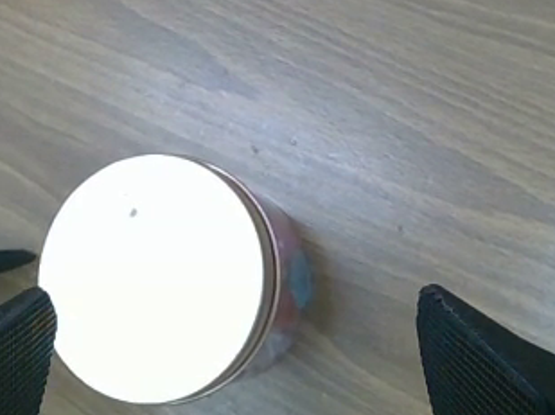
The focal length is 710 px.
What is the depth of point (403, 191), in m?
0.277
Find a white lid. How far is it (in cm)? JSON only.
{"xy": [153, 272], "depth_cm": 23.0}
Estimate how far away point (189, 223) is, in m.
0.228
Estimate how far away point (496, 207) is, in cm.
26.6
